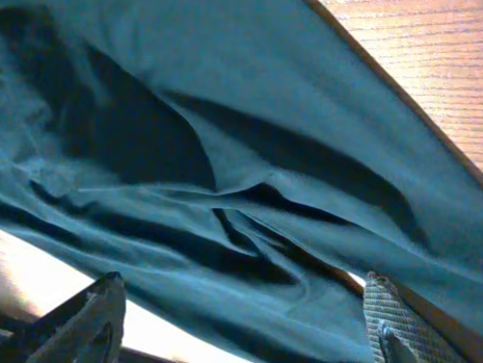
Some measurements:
What advance is still needed to bring the fingertips level with the dark cloth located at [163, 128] (cm)? Roughly is fine. Answer in a sentence.
Projected onto the approach axis, the distance from the fingertips to the dark cloth comes to 16 centimeters.
How far to the left or right of where the gripper is pointing is the dark cloth (cm)? Roughly is fine. Answer in a sentence.
The side offset from the fingertips to the dark cloth works out to 6 centimeters left.
